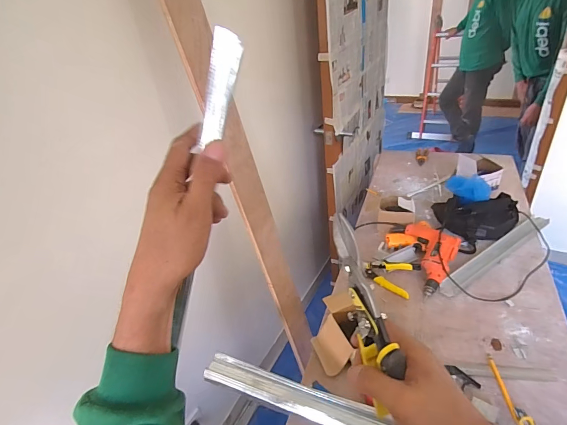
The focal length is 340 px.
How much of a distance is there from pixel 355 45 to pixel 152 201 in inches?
48.01

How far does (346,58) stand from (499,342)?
101.8 centimetres

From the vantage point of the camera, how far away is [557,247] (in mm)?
1988

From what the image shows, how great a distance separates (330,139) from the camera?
1.28 m

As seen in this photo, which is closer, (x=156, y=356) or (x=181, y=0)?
(x=156, y=356)

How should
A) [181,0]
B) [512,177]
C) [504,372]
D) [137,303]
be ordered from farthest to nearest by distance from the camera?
1. [512,177]
2. [504,372]
3. [181,0]
4. [137,303]

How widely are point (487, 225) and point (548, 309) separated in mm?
310

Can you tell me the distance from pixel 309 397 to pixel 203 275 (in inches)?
19.28

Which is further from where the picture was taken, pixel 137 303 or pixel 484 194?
pixel 484 194

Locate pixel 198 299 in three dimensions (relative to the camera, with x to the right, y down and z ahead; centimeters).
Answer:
(-26.5, 27.0, 105.7)

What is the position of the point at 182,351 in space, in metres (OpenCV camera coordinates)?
(-0.315, 0.435, 1.057)

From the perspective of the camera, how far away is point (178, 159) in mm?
323

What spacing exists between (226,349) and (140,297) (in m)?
1.01

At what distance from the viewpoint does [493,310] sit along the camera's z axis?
0.91m

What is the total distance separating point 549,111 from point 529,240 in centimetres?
82.1

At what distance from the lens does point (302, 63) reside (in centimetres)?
131.4

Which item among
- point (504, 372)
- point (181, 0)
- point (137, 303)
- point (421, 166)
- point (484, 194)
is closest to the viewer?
point (137, 303)

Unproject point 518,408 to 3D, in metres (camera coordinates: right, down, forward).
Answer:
(0.484, 0.404, 0.699)

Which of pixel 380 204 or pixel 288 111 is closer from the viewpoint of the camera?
pixel 380 204

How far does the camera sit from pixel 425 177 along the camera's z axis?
1492 mm

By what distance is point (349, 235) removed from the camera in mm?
335

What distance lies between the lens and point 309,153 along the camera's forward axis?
1.53 meters

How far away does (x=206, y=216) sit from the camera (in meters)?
0.31
